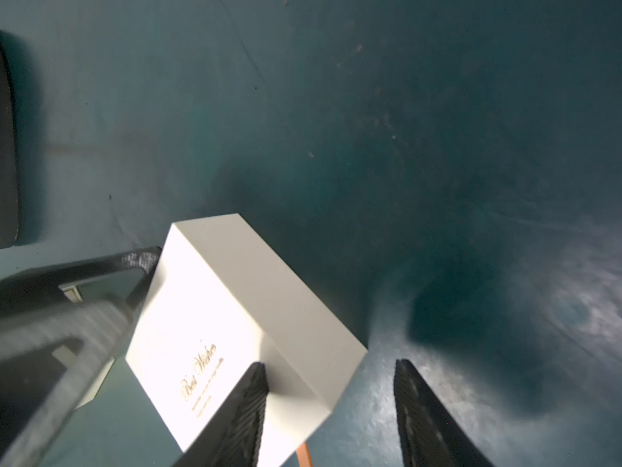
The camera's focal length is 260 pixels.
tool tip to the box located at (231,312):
1.6 in
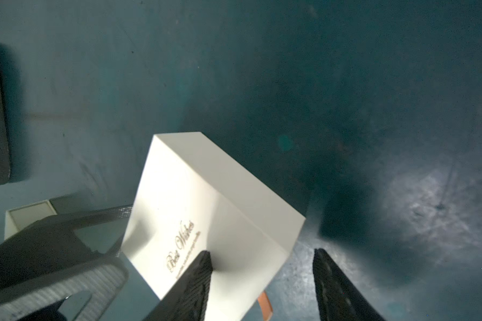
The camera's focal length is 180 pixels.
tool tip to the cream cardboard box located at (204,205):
1.6 in
